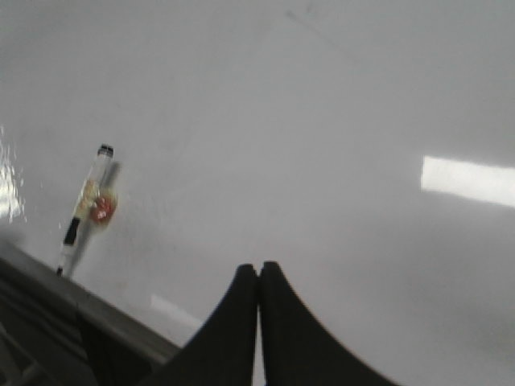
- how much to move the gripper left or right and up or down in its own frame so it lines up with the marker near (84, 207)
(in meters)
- The gripper should go 0.174 m left and 0.092 m down.
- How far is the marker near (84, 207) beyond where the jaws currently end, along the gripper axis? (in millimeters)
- About 270 mm, forward only.
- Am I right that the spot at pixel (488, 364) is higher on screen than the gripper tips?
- No.
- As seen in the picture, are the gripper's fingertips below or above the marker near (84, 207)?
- The gripper's fingertips appear below the marker near (84, 207) in the picture.
